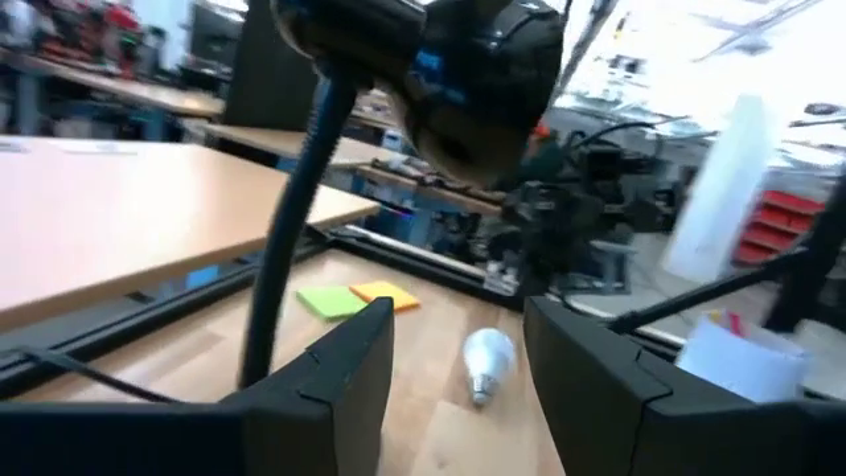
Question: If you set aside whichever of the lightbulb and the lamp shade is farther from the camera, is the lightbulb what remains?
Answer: no

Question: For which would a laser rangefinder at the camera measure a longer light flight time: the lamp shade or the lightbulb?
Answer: the lightbulb

